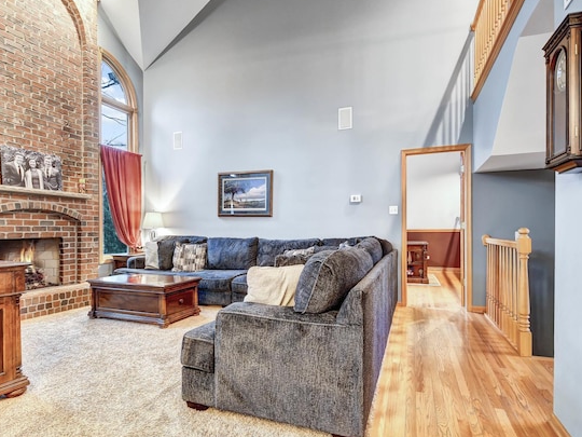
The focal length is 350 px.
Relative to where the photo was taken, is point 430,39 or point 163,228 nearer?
point 430,39

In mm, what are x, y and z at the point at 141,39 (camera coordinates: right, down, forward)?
(-2312, -2775, 5346)

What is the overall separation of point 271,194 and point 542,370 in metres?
3.58

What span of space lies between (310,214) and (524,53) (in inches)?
117

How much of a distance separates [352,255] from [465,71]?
3343 mm

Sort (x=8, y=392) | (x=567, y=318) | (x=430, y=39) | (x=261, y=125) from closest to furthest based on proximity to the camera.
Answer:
(x=567, y=318) → (x=8, y=392) → (x=430, y=39) → (x=261, y=125)

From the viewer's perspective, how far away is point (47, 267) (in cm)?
444

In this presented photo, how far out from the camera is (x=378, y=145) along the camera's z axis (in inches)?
176

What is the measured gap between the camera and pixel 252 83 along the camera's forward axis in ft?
16.9

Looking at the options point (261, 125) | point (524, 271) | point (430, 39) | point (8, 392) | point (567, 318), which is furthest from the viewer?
point (261, 125)

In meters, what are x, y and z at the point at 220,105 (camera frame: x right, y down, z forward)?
(-1.10, -1.76, 5.36)

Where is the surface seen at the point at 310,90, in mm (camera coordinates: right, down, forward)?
(280, -1800, 4822)

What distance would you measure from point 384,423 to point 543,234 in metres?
3.23

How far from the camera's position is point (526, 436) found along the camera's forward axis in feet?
5.54

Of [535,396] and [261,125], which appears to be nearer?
[535,396]

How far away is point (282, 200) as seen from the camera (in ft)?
16.2

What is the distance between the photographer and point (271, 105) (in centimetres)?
504

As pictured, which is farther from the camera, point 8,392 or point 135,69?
point 135,69

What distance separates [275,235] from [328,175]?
3.77 feet

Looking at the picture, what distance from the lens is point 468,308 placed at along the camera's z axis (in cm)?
406

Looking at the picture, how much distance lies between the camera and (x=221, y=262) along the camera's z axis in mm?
4807

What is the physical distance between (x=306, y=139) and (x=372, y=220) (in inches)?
57.1

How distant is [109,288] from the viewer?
3.63 m
